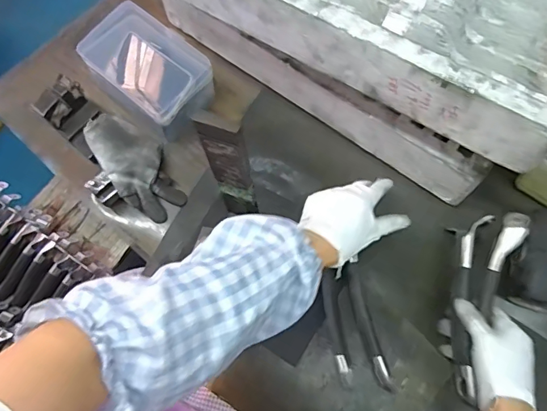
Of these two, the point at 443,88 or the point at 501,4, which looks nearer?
the point at 443,88

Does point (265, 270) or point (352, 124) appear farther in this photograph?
point (352, 124)

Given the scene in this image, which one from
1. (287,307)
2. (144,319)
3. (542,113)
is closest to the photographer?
(144,319)

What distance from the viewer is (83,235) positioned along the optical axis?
103.2 centimetres

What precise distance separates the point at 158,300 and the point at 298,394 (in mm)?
266

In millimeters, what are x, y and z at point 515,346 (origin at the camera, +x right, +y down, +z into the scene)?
(246, 143, 451)

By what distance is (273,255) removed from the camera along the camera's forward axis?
44.1cm

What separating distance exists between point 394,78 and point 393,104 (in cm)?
3.6

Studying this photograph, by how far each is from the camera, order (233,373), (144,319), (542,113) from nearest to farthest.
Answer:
(144,319)
(542,113)
(233,373)

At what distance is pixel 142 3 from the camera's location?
0.770m

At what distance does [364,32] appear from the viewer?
437mm

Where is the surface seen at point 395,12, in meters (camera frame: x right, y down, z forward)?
(0.121, -0.193, 0.443)

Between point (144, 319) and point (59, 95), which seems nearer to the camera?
point (144, 319)

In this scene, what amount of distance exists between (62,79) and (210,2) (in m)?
0.251

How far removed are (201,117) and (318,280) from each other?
203 millimetres

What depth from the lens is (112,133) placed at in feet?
1.980

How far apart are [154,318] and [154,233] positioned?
11.22 inches

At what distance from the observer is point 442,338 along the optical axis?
21.72 inches

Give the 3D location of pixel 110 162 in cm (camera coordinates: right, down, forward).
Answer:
(-21.5, -5.6, 58.6)

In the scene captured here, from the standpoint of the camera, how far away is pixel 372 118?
57.3cm

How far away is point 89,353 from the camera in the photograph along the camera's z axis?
1.062ft

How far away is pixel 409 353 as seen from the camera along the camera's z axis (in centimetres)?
54.7

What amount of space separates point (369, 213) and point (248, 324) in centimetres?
19.5
